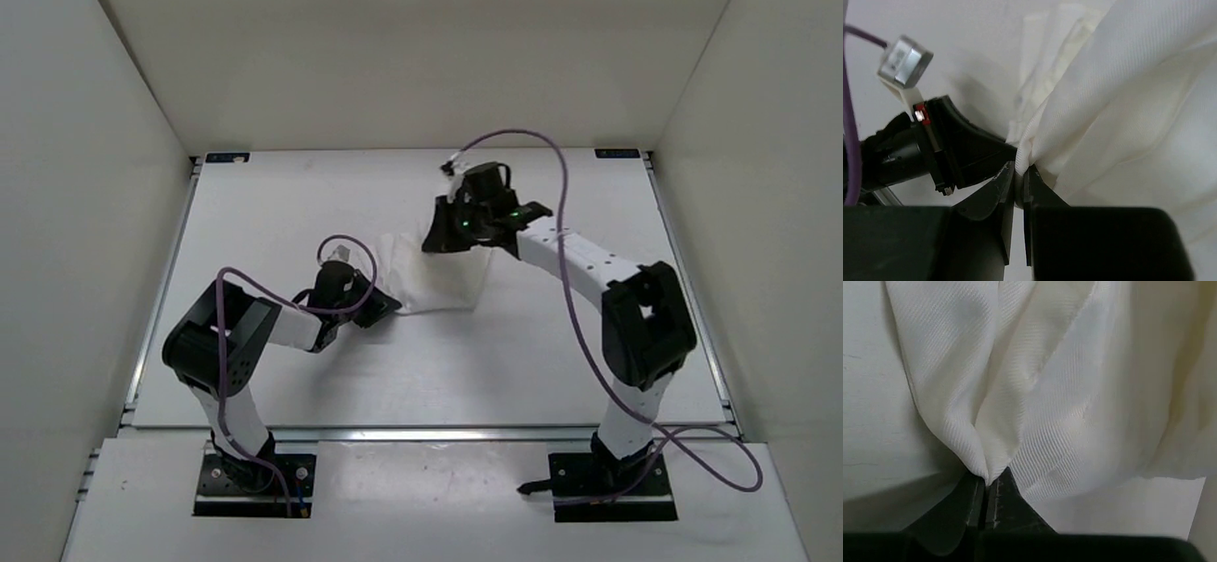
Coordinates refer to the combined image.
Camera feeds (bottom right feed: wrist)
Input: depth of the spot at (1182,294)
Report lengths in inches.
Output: 7.8
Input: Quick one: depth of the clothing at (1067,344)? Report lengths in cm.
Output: 14.1
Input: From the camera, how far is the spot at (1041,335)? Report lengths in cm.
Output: 13.5
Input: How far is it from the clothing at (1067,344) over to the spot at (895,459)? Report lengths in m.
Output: 0.075
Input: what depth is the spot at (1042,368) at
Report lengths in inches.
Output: 5.3
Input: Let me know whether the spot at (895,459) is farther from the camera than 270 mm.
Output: No.
